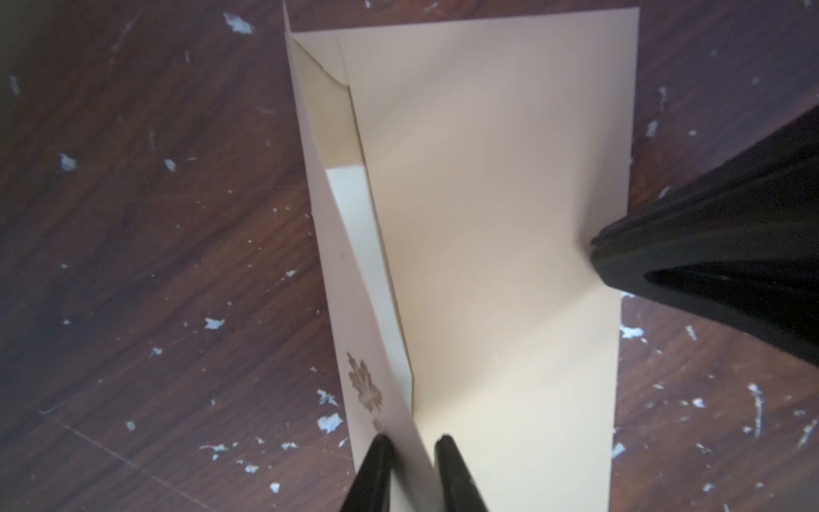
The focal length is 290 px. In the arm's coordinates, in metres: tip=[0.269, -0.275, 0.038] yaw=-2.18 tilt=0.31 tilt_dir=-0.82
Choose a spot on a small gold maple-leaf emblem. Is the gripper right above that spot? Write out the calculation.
Small gold maple-leaf emblem: at (359, 376)
Spot straight below the gripper: (409, 426)
Offset right in the image ≈ -0.017 m
Offset up in the image ≈ 0.012 m
Image right, in the arm's axes = (cos(yaw), sin(yaw)) = (cos(-2.18), sin(-2.18)) = (-0.572, -0.820)
Image up, in the arm's axes = (-sin(yaw), cos(yaw)) = (0.820, -0.572)
Move = offset right · image right + offset up · image up = -0.017 · (-0.572, -0.820) + 0.012 · (0.820, -0.572) = (0.020, 0.007) m
Goal = tip + move = (0.269, -0.275) + (0.020, 0.007) = (0.289, -0.268) m
Distance to move = √(0.020² + 0.007²) = 0.021 m
Lined up (within 0.02 m)? 0.021 ≥ 0.02, so no
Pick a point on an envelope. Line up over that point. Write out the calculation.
Envelope: at (465, 125)
Spot straight below the gripper: (409, 426)
Offset right in the image ≈ 0.019 m
Offset up in the image ≈ 0.091 m
Image right, in the arm's axes = (cos(yaw), sin(yaw)) = (cos(-2.18), sin(-2.18)) = (-0.572, -0.820)
Image up, in the arm's axes = (-sin(yaw), cos(yaw)) = (0.820, -0.572)
Move = offset right · image right + offset up · image up = 0.019 · (-0.572, -0.820) + 0.091 · (0.820, -0.572) = (0.064, -0.068) m
Goal = tip + move = (0.269, -0.275) + (0.064, -0.068) = (0.333, -0.343) m
Distance to move = √(0.064² + (-0.068)²) = 0.093 m
Already lined up (within 0.02 m)? 0.093 ≥ 0.02, so no
